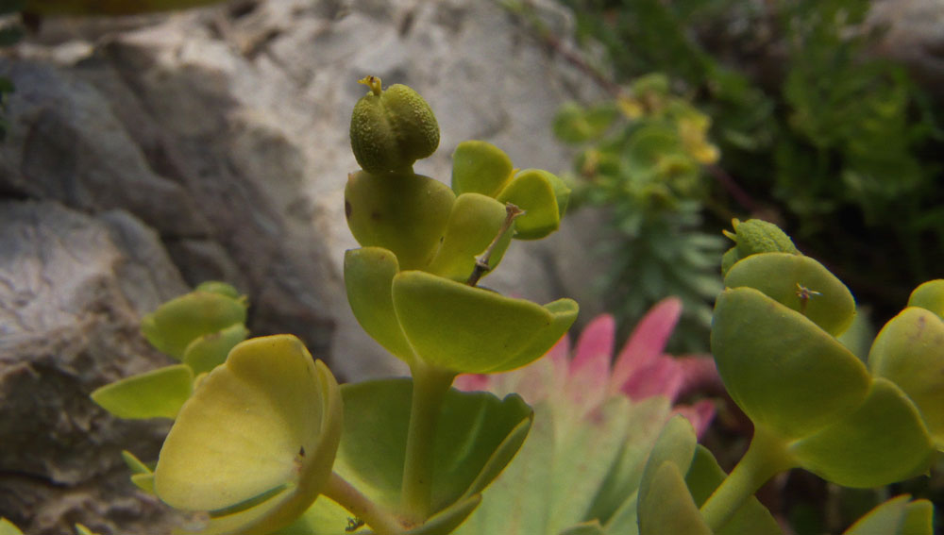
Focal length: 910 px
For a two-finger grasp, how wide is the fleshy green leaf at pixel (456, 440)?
roughly 1.3 centimeters
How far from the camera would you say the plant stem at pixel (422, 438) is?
roughly 5.9 centimeters
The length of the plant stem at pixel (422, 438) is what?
roughly 1.0 centimeters
